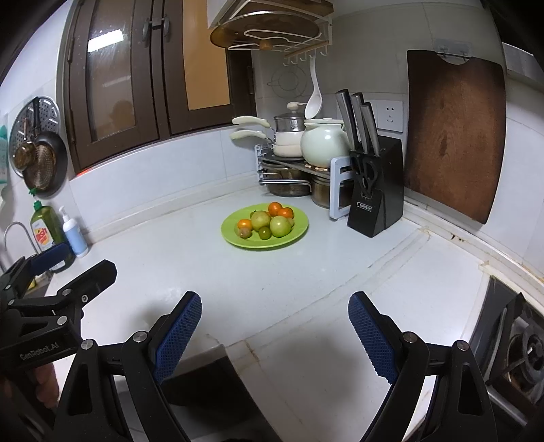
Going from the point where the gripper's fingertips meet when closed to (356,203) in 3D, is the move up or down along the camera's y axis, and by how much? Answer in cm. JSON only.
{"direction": "up", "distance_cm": 10.7}

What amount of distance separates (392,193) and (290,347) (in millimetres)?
397

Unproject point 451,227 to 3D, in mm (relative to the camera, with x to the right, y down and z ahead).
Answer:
(459, -16, 405)

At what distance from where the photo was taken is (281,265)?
0.410 meters

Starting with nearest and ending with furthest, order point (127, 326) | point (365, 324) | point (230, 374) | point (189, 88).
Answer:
point (365, 324), point (230, 374), point (127, 326), point (189, 88)

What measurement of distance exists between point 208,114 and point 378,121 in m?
0.591

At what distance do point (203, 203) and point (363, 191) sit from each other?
533mm

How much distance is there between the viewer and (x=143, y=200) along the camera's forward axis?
623mm

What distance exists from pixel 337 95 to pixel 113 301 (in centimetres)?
61.9

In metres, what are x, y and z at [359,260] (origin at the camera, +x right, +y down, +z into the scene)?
(0.171, 0.055, 0.401)

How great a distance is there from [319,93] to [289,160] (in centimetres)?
23.8

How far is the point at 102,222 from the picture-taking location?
1.836ft

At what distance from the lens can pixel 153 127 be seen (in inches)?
23.01

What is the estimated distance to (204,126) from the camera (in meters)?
0.684

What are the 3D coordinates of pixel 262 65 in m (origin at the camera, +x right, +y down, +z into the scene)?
(-0.047, -0.637, 0.609)

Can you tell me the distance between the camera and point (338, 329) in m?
0.276

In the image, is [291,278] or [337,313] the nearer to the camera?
[337,313]

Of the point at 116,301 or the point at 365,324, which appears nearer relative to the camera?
the point at 365,324

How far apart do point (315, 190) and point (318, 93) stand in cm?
30.8

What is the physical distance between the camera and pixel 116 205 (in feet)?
1.877

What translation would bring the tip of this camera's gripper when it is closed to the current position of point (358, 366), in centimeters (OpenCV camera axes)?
(10.9, 13.9, 9.0)

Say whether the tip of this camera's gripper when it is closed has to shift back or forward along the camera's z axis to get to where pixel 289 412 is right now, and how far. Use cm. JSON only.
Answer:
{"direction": "forward", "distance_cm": 4.9}

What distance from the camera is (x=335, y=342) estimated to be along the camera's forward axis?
0.843 ft

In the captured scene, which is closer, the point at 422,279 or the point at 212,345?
the point at 212,345

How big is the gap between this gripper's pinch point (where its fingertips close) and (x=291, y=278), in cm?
25.4

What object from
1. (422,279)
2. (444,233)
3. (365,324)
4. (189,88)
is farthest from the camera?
(189,88)

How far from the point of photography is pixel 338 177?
0.473 meters
